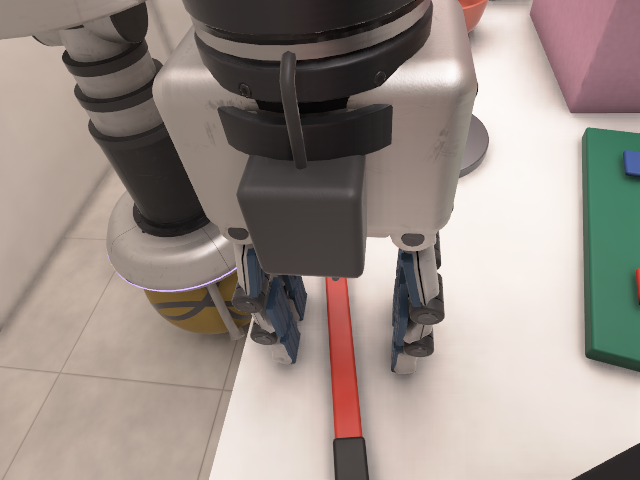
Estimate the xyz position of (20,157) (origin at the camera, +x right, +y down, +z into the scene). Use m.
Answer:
(-0.887, -0.244, 1.234)

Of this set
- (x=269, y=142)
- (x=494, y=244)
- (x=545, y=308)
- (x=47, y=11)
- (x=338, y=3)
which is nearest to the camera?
(x=338, y=3)

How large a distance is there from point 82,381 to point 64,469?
205mm

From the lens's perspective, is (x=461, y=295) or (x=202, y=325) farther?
(x=202, y=325)

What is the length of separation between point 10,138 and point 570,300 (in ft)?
4.745

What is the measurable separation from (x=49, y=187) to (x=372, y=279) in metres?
1.415

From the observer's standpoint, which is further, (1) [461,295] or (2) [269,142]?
(1) [461,295]

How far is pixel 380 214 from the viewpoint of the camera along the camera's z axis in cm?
13.1

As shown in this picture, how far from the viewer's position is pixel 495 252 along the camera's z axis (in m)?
0.279

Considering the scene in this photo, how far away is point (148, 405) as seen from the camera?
1013 mm

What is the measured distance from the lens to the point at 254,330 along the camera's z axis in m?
0.216

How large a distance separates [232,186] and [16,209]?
4.595ft

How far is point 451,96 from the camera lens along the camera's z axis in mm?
98

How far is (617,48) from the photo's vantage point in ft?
1.041

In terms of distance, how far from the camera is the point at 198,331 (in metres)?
0.974

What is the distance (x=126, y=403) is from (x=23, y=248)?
0.610 meters

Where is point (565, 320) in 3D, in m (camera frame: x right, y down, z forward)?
(0.143, 0.047, 0.243)

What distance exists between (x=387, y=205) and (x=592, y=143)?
10.86 inches

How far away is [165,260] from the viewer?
30.96 inches

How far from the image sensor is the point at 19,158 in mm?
1231

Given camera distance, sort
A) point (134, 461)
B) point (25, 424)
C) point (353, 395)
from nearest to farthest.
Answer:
point (353, 395) → point (134, 461) → point (25, 424)

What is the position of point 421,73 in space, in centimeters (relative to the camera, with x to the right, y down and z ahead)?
(2.4, -3.9, 9.8)

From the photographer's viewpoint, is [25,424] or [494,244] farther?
[25,424]
